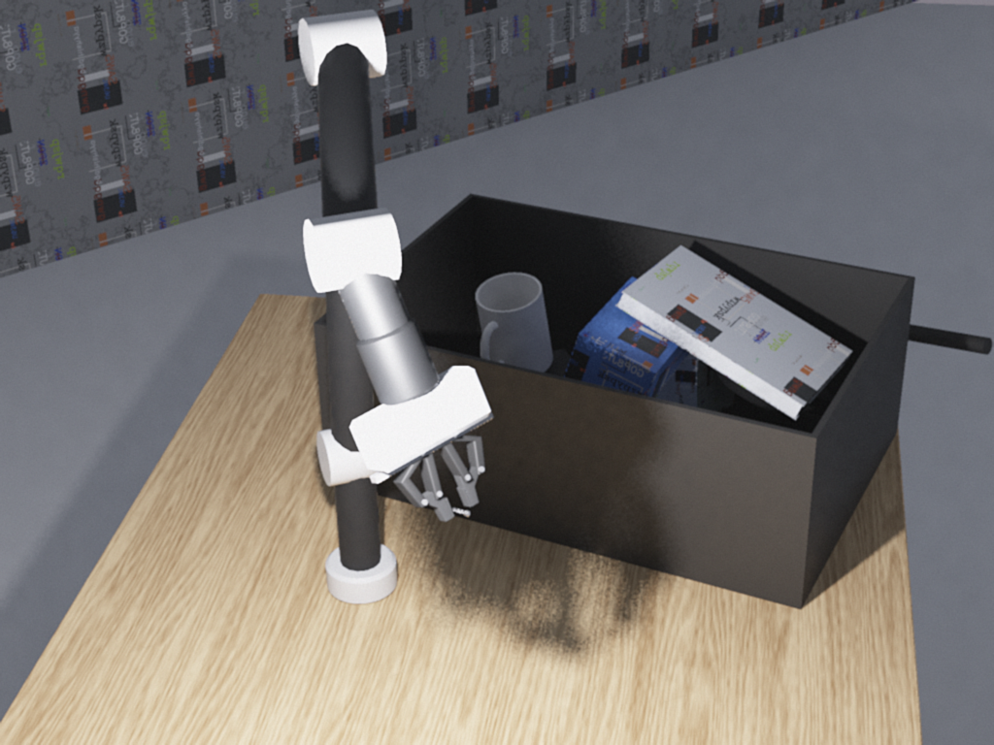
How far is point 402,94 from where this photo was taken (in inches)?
201.87

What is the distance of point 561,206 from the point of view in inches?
192.47

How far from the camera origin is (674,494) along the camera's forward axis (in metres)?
1.868

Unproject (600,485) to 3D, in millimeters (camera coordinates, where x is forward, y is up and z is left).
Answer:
(1908, -126, -115)

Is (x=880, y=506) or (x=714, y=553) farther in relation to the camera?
(x=880, y=506)

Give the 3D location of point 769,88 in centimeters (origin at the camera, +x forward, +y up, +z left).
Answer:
(566.3, 93.6, -89.8)

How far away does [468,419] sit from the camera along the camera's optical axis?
1.423 meters

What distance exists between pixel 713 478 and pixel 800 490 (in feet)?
0.313

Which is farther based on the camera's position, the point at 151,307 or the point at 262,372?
the point at 151,307

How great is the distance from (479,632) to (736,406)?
0.560m

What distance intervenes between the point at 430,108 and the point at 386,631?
11.616 ft

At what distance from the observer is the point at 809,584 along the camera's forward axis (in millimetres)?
1874

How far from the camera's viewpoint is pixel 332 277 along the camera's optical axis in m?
1.358

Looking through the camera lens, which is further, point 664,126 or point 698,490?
point 664,126

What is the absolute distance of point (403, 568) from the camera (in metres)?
1.940

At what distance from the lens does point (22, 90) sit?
4383 mm

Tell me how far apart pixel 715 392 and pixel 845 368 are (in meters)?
0.169
